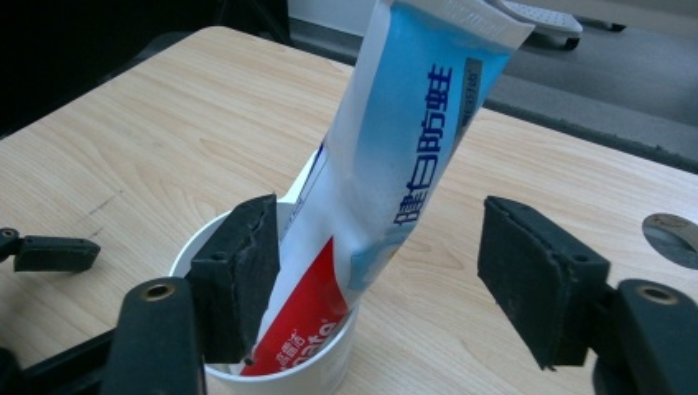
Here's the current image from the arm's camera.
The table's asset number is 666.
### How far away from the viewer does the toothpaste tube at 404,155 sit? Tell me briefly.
0.073 m, roughly.

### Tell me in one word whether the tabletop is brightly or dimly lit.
Brightly

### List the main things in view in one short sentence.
A toothpaste tube in a white cup, a light wood-grain table and black gripper fingers are in view.

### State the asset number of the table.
Asset number 666

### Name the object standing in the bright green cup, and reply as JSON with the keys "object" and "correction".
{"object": "toothpaste tube", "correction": "The cup is white, not bright green."}

